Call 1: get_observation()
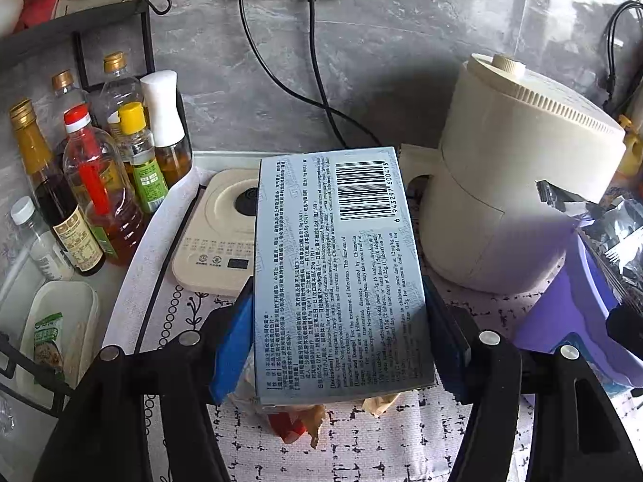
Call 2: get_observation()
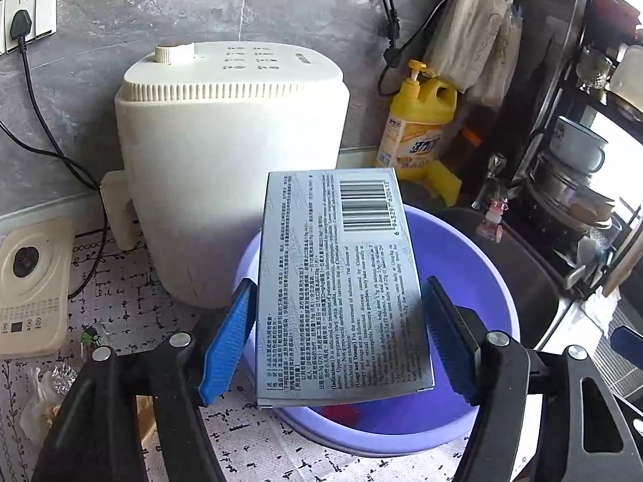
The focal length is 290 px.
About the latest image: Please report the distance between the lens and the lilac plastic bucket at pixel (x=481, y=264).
The lilac plastic bucket at pixel (x=481, y=264) sits about 213 mm away.
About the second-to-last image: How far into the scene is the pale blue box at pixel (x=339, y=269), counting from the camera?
It's 105 mm away.
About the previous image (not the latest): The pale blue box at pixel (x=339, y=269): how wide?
Roughly 62 mm.
